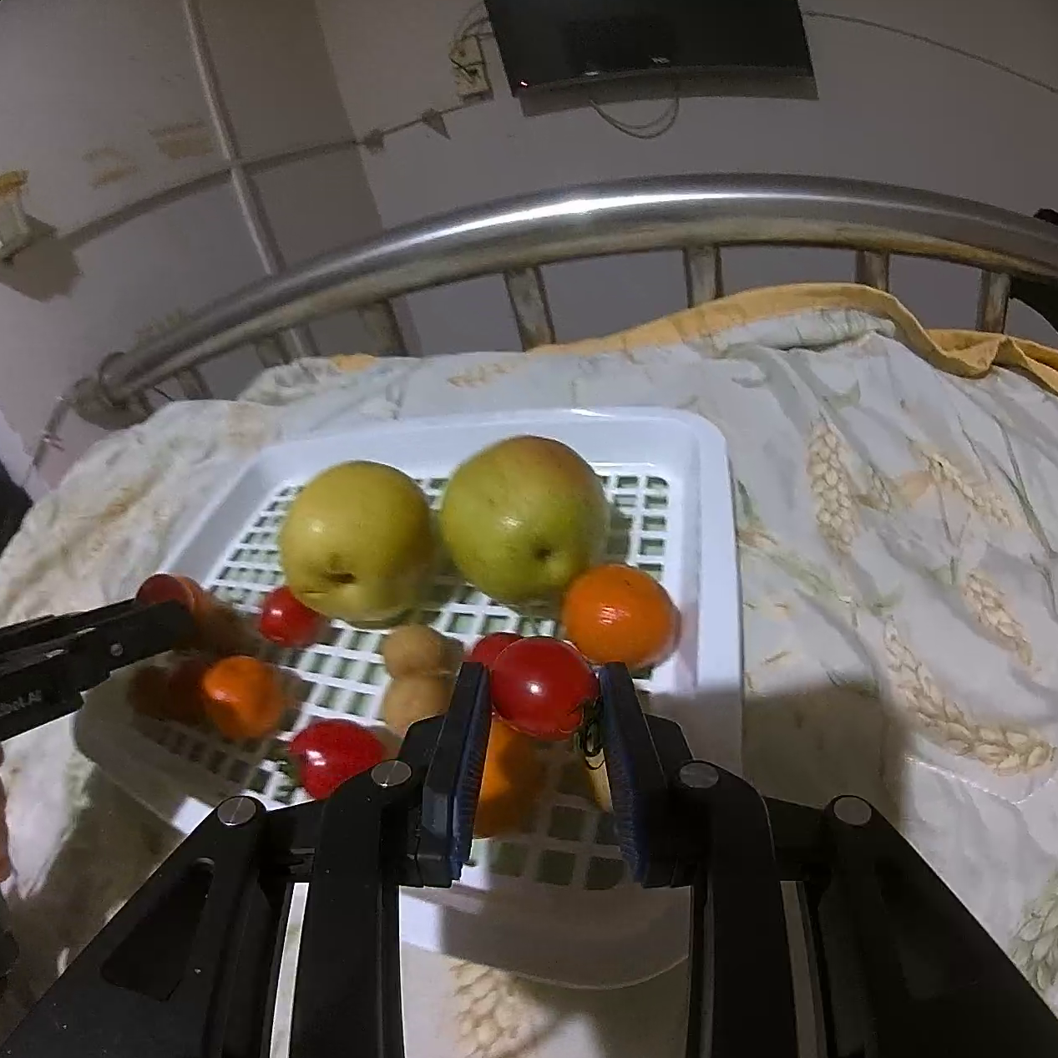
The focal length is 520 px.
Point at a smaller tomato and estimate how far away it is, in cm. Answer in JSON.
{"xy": [543, 685], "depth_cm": 11.3}
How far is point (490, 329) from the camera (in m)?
1.463
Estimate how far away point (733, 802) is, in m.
0.069
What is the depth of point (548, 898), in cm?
13.2
